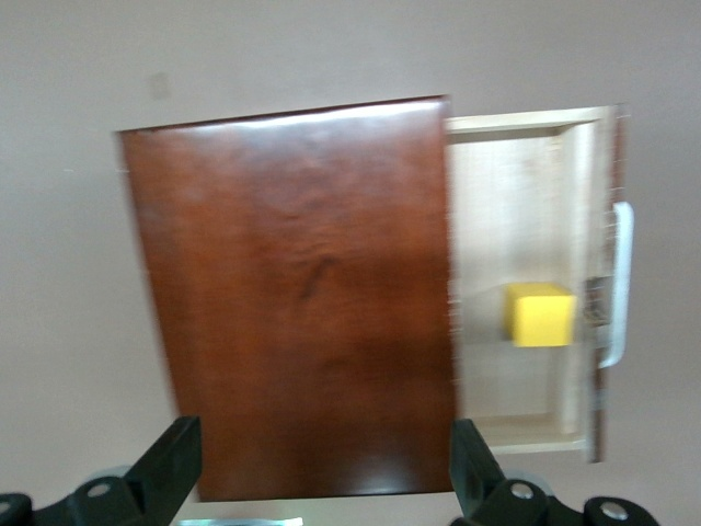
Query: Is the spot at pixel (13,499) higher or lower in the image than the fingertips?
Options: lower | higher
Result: lower
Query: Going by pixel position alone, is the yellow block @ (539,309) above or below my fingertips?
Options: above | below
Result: above
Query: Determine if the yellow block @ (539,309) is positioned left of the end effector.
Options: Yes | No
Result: No
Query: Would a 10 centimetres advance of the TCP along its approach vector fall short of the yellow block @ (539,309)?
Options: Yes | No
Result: Yes
